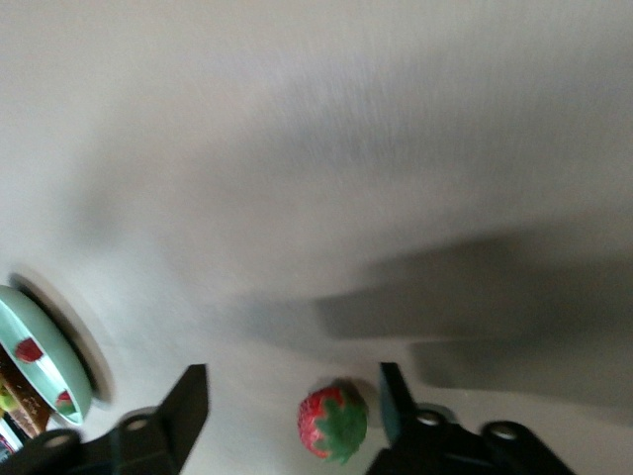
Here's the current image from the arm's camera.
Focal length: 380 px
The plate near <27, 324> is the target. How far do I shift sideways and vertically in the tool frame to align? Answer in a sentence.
The sideways and vertical offset from the gripper's axis to the plate near <27, 324> is 28.3 cm to the left and 5.2 cm down.

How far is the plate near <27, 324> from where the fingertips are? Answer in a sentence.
The plate is located 36.1 cm from the end effector's fingertips.

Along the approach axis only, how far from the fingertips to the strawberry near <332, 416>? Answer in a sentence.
In the gripper's forward direction, the gap from the tips to the strawberry near <332, 416> measures 1.1 cm.

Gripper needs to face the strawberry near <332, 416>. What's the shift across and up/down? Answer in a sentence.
You point straight at the strawberry near <332, 416> after moving 1.7 cm to the right and 2.5 cm down.

